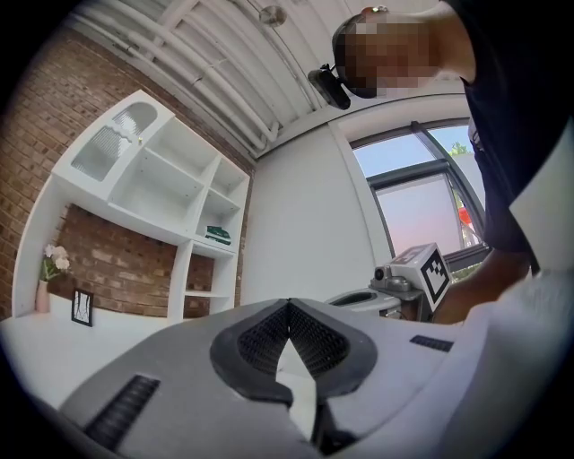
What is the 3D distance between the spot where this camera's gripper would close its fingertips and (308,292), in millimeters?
817

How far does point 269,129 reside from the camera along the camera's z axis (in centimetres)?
157.4

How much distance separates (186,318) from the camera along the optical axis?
26.24 inches

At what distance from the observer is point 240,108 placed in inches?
40.35

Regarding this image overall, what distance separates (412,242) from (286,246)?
1.012 meters

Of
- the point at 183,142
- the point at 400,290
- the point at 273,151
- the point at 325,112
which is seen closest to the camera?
the point at 400,290

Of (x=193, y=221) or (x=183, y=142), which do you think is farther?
(x=183, y=142)

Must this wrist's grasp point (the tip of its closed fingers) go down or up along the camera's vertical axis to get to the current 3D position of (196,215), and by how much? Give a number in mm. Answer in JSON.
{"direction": "up", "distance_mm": 126}

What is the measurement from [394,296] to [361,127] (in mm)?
1882

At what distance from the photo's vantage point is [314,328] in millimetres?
74

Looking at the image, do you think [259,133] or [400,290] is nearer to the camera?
[400,290]

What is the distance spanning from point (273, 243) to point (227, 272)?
452 mm

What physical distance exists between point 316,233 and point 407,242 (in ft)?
2.471

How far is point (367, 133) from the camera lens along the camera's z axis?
1327 mm

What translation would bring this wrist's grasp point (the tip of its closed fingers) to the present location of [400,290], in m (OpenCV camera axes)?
(0.135, 0.025, 0.025)

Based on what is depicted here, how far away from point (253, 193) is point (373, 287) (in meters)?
1.580

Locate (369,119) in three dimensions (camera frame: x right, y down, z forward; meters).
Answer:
(0.941, -1.267, 1.165)

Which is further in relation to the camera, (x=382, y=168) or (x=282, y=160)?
(x=282, y=160)

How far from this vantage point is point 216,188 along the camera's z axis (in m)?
1.077

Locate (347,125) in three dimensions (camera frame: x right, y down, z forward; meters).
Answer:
(0.686, -1.211, 1.268)

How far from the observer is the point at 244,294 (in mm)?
1090

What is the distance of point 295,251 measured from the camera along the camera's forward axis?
995 mm

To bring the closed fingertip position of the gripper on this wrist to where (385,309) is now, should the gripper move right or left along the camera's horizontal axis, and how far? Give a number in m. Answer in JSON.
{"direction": "right", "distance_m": 0.103}

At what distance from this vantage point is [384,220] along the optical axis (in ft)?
3.226

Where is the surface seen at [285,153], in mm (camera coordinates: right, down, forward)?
(-34, -944, 1560)

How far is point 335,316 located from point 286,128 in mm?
2030

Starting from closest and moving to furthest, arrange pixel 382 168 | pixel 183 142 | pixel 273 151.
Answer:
pixel 183 142 → pixel 382 168 → pixel 273 151
